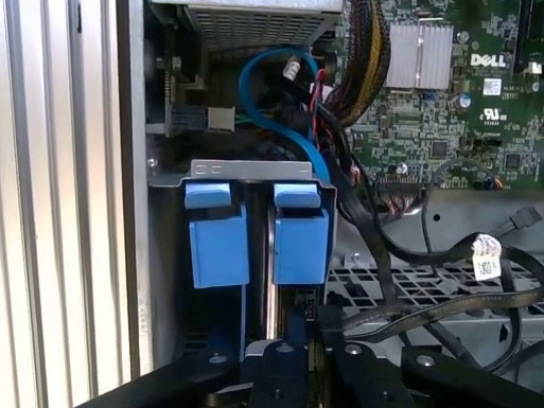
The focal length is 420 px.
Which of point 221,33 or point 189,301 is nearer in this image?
point 221,33

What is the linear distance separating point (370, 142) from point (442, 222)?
9.0 cm

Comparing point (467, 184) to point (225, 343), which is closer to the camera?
point (225, 343)

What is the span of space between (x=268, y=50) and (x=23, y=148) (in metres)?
0.204

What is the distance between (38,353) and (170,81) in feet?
0.900

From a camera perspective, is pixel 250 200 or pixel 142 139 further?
pixel 250 200

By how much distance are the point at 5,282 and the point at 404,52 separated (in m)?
0.330

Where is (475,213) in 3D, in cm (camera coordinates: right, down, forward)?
(15.7, 0.7, 32.0)

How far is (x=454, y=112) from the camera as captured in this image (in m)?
0.291

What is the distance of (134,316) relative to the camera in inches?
5.86

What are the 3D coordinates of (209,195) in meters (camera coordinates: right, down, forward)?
(-0.022, -0.003, 0.149)

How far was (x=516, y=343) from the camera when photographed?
0.760 ft

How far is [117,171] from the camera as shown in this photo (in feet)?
1.002

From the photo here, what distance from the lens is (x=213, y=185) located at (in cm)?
15.2

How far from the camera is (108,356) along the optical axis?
0.333m

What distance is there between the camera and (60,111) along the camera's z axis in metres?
0.293

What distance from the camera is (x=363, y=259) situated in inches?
12.57

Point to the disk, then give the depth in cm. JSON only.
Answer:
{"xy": [218, 245], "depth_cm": 15.6}
